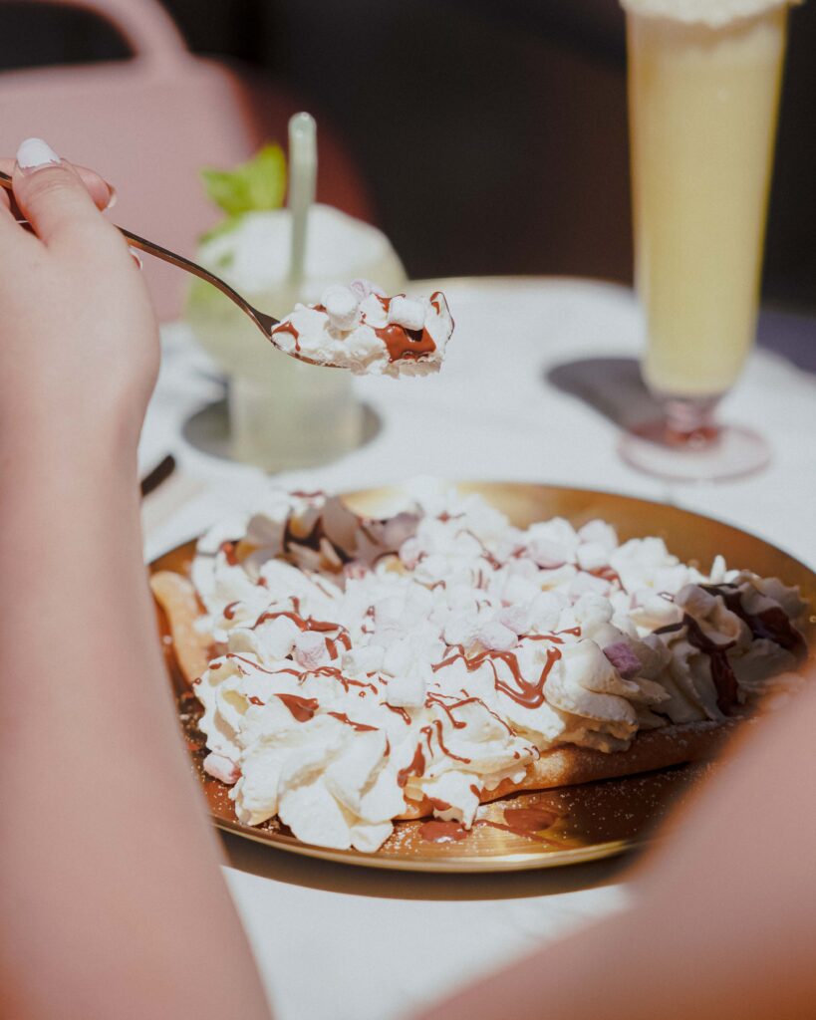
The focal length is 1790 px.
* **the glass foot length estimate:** 71 mm
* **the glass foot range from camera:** 841 mm
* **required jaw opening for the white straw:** 11 mm
